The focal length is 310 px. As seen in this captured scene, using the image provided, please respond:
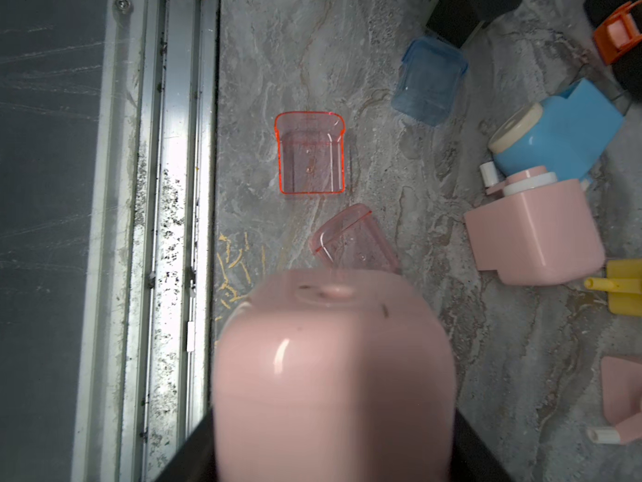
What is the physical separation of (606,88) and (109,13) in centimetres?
48.4

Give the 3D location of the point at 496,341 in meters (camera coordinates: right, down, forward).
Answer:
(0.157, 0.083, 0.275)

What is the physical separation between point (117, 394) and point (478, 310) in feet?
0.96

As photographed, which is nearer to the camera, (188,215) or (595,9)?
(188,215)

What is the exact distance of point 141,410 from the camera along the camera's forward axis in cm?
23.8

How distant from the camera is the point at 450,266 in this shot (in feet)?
0.90

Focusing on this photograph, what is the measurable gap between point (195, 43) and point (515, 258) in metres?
0.31

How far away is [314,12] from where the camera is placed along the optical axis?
282 mm

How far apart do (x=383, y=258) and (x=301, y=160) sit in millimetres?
106

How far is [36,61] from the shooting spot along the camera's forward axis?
0.25m

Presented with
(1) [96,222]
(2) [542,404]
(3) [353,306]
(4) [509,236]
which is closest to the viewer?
(3) [353,306]

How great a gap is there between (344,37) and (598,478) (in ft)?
1.43

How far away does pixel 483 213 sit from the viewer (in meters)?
0.25

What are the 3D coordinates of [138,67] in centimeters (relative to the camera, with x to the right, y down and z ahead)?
(-15.0, -13.4, 25.9)

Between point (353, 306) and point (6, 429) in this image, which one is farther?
point (6, 429)

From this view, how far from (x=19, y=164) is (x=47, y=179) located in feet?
0.07

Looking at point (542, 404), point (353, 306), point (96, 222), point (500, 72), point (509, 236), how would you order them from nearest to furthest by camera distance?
1. point (353, 306)
2. point (509, 236)
3. point (96, 222)
4. point (542, 404)
5. point (500, 72)

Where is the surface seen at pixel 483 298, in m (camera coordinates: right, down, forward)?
(0.147, 0.048, 0.276)

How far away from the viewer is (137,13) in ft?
0.86

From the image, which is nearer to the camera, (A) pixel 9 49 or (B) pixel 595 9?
(A) pixel 9 49

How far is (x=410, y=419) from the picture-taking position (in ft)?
0.21

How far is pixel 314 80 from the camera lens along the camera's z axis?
0.906 feet

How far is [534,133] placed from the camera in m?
0.24
